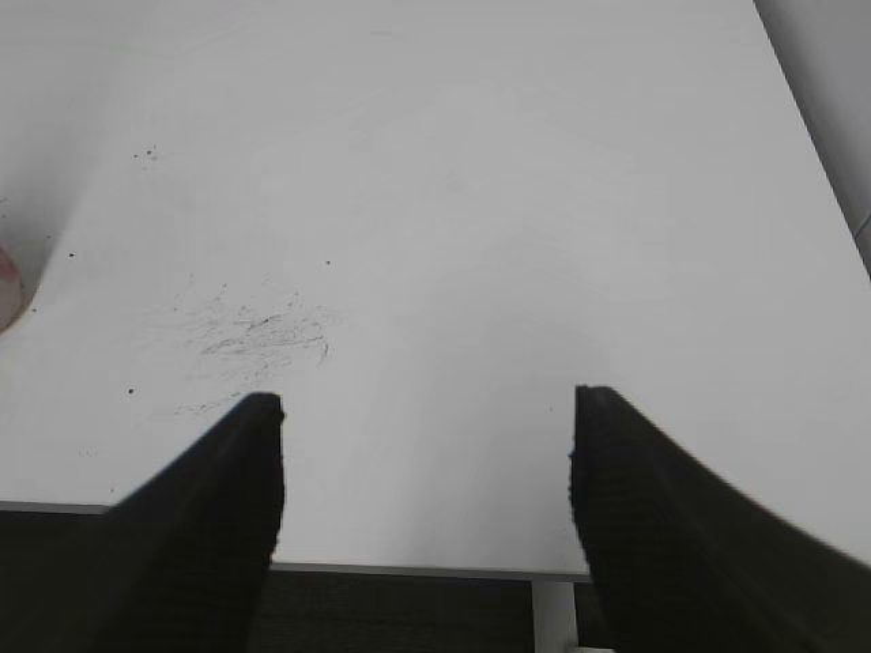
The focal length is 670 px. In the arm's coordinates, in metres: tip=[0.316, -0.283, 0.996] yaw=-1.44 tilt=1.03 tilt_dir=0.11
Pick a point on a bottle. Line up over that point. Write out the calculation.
Bottle: pixel (7, 289)
Spot straight below the gripper: (408, 641)
Offset right in the picture ≈ -0.238 m
Offset up in the picture ≈ 0.191 m
Picture right, in the arm's axes = (cos(yaw), sin(yaw)) = (cos(-1.44), sin(-1.44)) = (0.130, -0.991)
Picture up, in the arm's axes = (-sin(yaw), cos(yaw)) = (0.991, 0.130)
Move = offset right * picture right + offset up * picture up = -0.238 * (0.130, -0.991) + 0.191 * (0.991, 0.130) = (0.158, 0.261) m
New position = tip + move = (0.316, -0.283) + (0.158, 0.261) = (0.474, -0.022) m
Distance to move = sqrt(0.158^2 + 0.261^2) = 0.305 m
Lined up already (within 0.02 m)? 0.305 >= 0.02, so no
